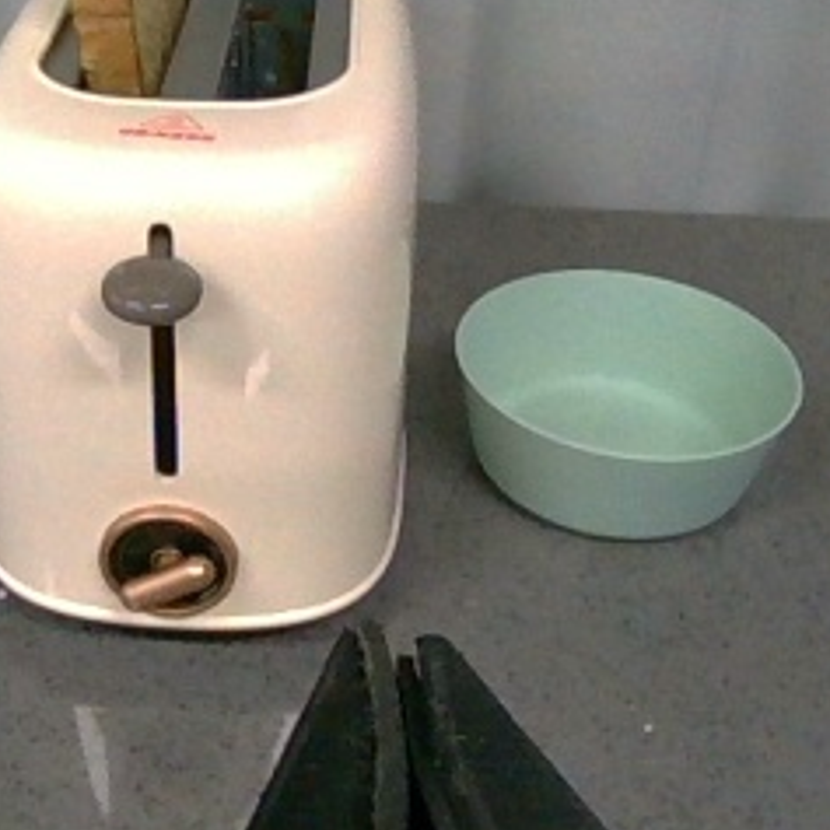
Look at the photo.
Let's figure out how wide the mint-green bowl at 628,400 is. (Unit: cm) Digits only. 11.3
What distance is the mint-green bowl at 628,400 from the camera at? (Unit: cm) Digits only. 53.1
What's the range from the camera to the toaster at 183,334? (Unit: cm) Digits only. 35.2
